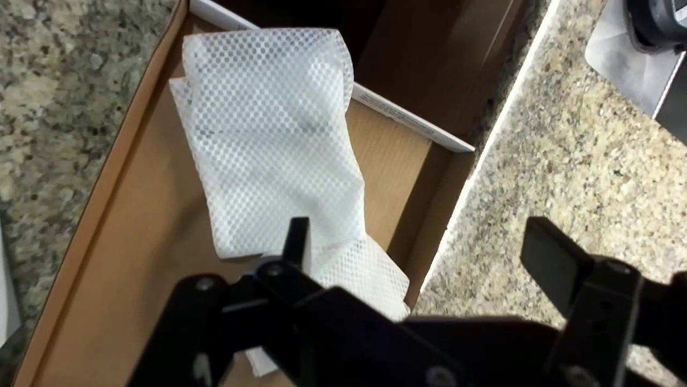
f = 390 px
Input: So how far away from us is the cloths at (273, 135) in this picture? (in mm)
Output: 350
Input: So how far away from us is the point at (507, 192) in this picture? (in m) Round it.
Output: 0.51
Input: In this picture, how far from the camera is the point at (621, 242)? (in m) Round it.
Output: 0.60
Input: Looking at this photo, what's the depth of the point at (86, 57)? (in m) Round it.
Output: 0.34
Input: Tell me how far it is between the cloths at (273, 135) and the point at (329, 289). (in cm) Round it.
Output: 27
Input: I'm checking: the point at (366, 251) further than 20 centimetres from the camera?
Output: yes
